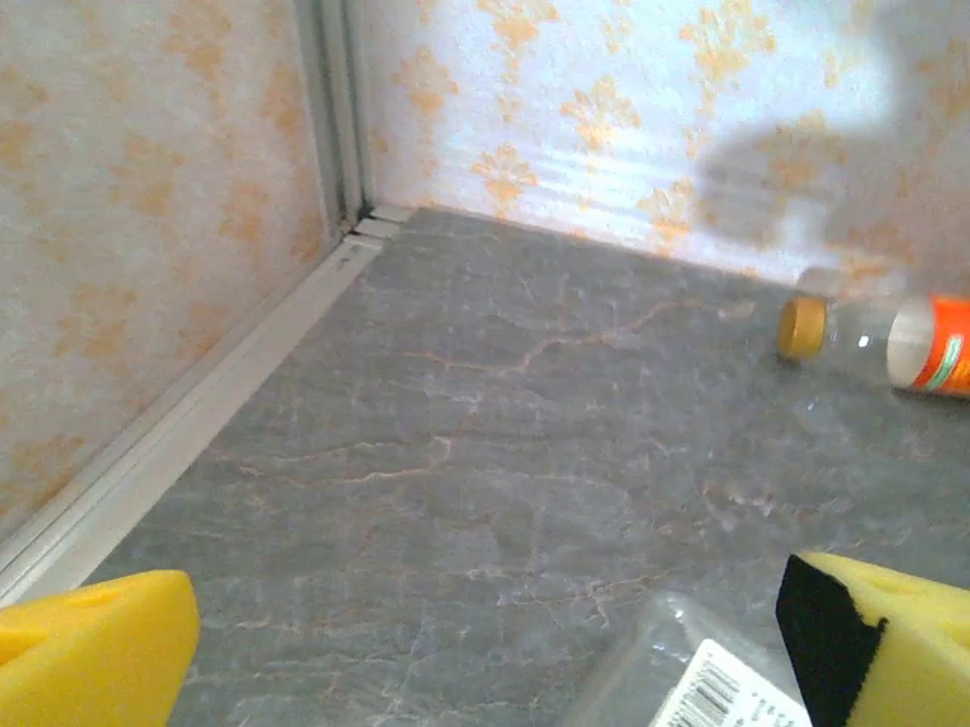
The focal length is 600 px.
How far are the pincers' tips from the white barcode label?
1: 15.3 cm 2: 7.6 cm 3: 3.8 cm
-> 1
